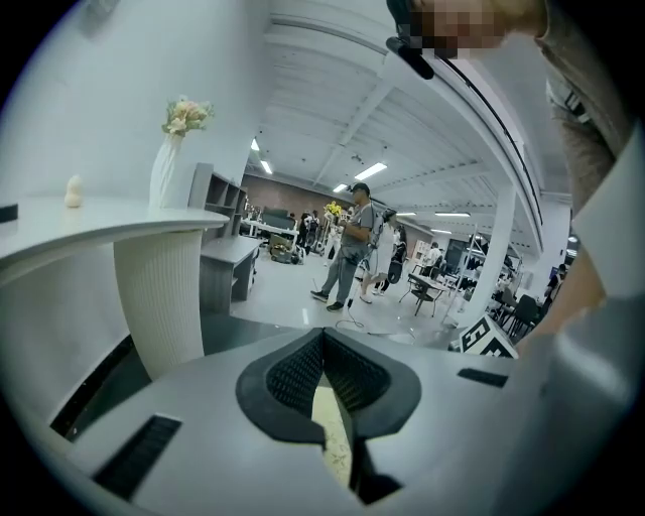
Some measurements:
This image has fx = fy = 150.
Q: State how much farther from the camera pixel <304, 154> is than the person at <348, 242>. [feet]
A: ~5.7ft
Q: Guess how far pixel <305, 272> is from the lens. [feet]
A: ~11.1ft
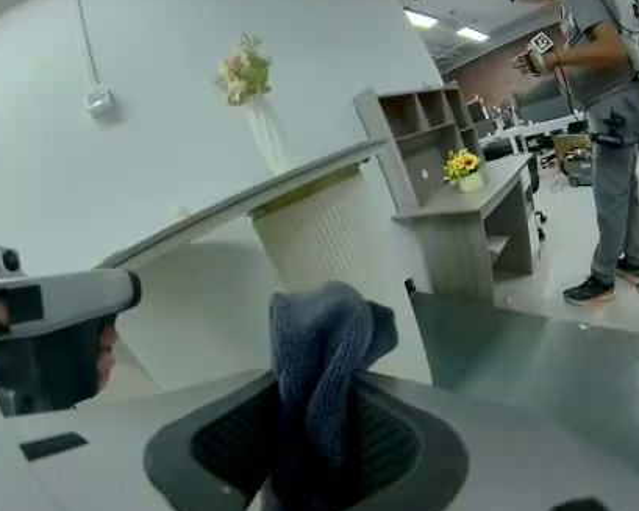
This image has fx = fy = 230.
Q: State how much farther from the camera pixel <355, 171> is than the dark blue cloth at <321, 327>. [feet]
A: ~1.2ft
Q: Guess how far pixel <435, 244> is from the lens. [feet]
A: ~3.6ft
